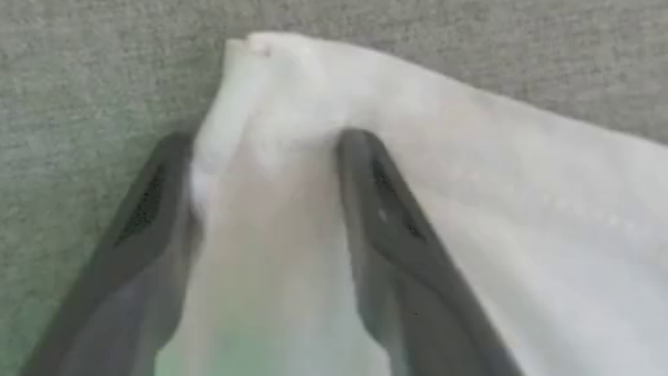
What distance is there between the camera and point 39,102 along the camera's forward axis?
0.10 m

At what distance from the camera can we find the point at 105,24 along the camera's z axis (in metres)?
0.10

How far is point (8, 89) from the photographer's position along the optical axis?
97 millimetres

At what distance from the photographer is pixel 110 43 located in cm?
10.0

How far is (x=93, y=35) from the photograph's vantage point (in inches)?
3.90

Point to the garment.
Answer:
(587, 287)

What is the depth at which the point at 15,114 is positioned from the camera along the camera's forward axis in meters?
0.10
